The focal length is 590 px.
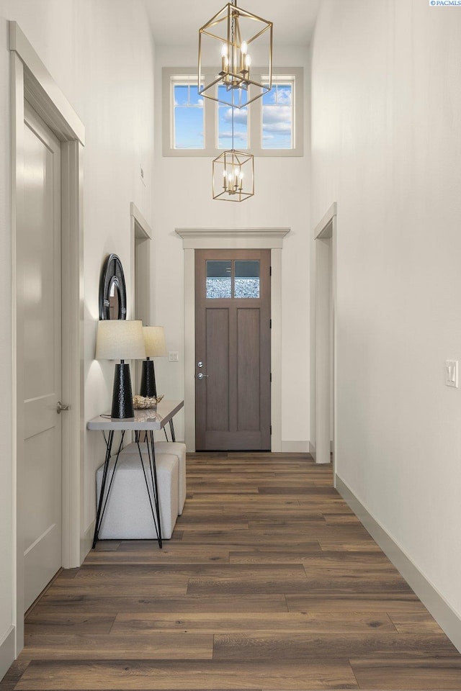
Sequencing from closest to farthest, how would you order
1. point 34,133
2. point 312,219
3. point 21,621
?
point 21,621 → point 34,133 → point 312,219

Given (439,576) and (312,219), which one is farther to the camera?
(312,219)

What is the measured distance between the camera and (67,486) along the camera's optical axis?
10.6 feet

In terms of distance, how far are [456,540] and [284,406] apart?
426 centimetres

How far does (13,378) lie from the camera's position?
225 cm

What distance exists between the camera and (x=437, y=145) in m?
2.62

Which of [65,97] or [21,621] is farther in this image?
[65,97]

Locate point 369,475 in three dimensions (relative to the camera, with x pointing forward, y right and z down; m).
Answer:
(3.84, 0.91, 0.85)

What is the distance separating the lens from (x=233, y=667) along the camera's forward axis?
7.26ft

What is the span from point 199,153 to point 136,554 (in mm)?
4695

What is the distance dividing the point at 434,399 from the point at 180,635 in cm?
150

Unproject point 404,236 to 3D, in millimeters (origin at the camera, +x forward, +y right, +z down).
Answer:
(3111, 917, -575)

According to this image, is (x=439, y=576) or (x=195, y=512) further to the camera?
(x=195, y=512)

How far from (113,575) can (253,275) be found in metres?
4.22

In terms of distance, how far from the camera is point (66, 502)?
323cm

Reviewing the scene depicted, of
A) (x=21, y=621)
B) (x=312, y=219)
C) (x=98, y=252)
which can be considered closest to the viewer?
(x=21, y=621)

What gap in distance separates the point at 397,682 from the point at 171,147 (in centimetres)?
588

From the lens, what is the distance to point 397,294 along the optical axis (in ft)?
10.6

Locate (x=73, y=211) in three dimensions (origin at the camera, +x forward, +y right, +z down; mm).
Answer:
(3225, -856, -734)

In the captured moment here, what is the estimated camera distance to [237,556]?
3.40 m

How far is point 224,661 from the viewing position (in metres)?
2.25

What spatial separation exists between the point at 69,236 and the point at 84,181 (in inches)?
16.3

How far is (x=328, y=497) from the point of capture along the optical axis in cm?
471
